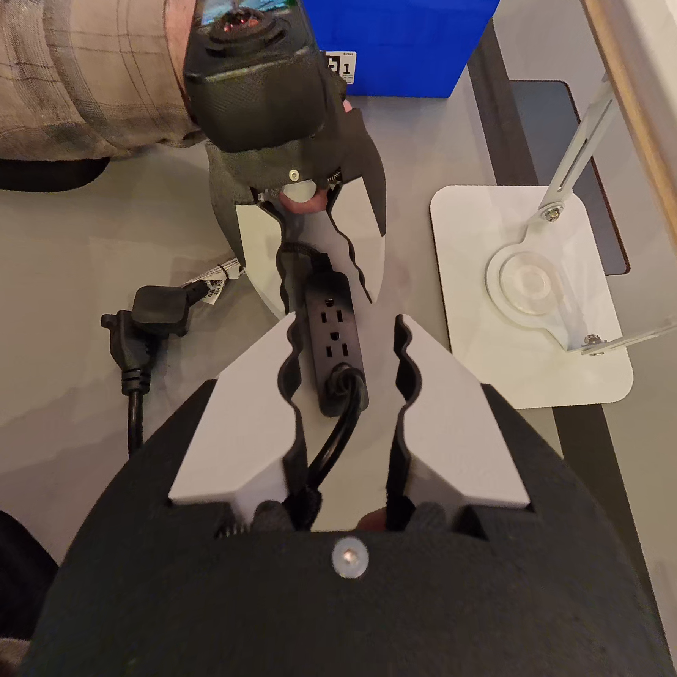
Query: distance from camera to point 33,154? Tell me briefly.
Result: Somewhere near 26.5 centimeters.
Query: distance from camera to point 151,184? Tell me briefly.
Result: Somewhere near 30.3 centimeters.
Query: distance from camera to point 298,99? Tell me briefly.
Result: Somewhere near 9.8 centimeters.
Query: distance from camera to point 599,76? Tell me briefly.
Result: Somewhere near 37.5 centimeters.
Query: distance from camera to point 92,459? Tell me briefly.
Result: Somewhere near 23.5 centimeters.
